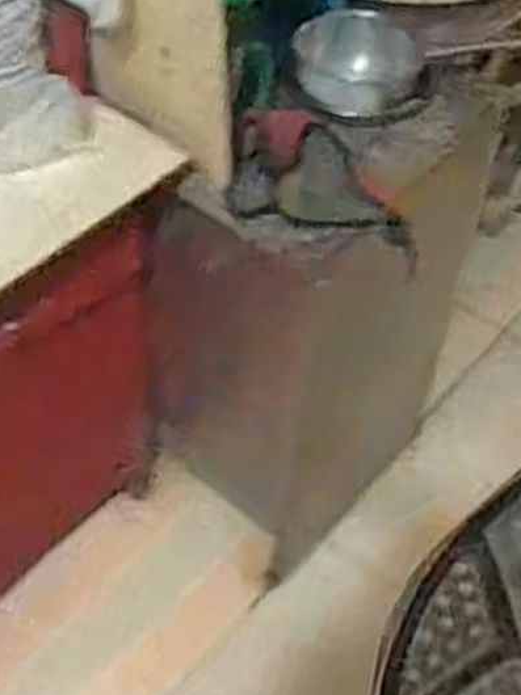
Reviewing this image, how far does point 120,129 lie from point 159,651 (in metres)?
0.934

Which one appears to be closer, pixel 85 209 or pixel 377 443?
pixel 85 209

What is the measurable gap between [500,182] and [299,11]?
4.279ft

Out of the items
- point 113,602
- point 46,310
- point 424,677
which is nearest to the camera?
point 424,677

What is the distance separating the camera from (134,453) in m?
1.738

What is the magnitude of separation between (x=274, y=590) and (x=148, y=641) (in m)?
0.225

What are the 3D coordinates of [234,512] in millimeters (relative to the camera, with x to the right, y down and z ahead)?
(-46, 268, 1765)

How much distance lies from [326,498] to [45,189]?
87.2 centimetres

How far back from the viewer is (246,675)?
5.850ft

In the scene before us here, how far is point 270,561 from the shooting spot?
70.46 inches

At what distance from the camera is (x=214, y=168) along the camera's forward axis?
118.2 cm

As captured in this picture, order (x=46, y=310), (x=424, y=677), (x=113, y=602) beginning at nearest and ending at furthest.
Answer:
(x=424, y=677), (x=46, y=310), (x=113, y=602)

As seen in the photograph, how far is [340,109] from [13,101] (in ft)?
1.484

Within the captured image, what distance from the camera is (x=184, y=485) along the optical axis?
5.781ft

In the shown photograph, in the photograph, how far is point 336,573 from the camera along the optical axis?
1876 mm

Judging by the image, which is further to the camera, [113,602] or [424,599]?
[113,602]

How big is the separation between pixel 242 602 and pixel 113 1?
1076 mm

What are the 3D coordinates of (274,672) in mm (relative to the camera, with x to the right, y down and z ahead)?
(20, 532, 1811)

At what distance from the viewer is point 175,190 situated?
1202 millimetres

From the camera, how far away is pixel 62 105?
1.144 meters

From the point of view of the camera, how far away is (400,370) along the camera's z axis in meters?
1.861

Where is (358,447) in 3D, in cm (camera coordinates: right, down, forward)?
(17.0, 17.0, 185.8)
